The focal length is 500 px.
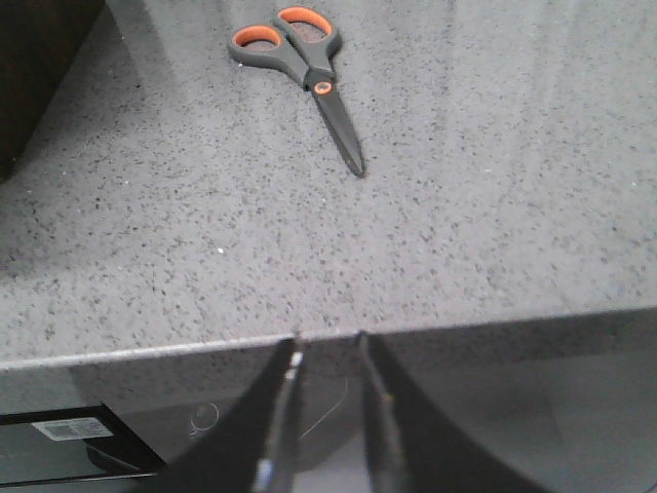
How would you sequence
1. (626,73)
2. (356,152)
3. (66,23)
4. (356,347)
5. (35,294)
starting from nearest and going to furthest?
(356,347), (35,294), (356,152), (626,73), (66,23)

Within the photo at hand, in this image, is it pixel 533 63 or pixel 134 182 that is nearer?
pixel 134 182

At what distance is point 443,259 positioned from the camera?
238 millimetres

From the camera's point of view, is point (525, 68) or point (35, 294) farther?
point (525, 68)

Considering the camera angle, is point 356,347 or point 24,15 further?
point 24,15

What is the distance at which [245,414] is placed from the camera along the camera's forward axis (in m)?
0.08

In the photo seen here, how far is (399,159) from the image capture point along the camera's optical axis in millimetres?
287

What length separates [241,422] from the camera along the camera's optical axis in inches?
3.09

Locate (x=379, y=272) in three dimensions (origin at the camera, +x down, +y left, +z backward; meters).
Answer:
(0.017, -0.022, -0.236)

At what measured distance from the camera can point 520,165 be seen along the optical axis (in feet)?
0.90

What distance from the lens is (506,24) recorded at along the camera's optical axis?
0.38m

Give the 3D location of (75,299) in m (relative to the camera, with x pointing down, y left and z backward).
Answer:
(0.030, 0.123, -0.243)

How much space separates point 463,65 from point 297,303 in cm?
21.6

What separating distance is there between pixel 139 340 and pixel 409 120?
0.647 feet

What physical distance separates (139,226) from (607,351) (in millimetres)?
241

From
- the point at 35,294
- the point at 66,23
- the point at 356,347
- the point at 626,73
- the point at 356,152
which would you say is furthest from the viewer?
the point at 66,23

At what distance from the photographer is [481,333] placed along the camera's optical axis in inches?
8.65

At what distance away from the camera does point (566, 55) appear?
34.0 cm

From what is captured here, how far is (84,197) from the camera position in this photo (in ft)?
0.96

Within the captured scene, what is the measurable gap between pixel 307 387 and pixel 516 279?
0.11 m

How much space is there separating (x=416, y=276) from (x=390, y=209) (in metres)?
0.04

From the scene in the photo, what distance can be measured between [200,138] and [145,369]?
0.15 m

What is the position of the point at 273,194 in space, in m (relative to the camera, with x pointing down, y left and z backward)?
(-0.023, 0.033, -0.279)
